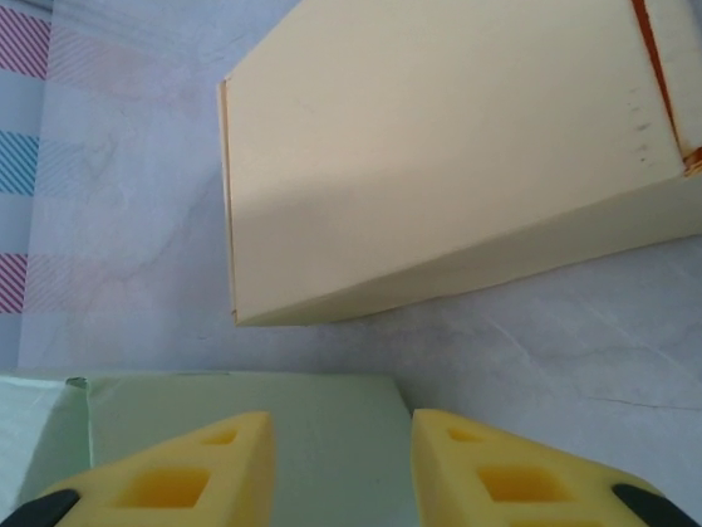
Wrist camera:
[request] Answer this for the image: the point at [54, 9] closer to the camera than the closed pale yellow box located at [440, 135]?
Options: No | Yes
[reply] No
